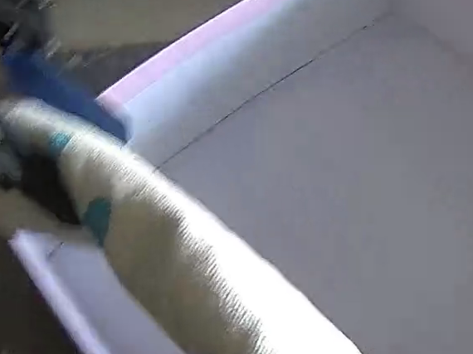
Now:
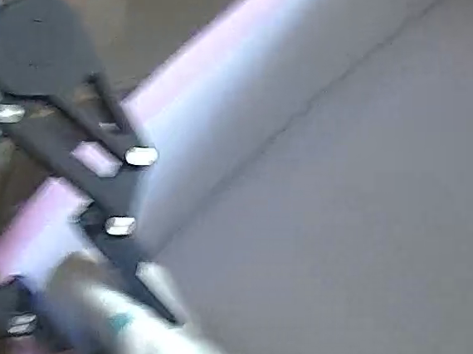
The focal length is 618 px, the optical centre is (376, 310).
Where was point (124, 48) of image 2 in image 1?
out of view
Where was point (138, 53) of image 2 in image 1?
out of view
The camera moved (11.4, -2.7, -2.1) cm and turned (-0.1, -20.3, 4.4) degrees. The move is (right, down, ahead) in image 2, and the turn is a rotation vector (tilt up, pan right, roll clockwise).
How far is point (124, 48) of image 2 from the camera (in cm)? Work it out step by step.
In image 1: out of view, so can't triangulate
Depth by eye: about 220.7 cm
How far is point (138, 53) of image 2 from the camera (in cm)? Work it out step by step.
In image 1: out of view, so can't triangulate
Depth by eye: about 216.4 cm
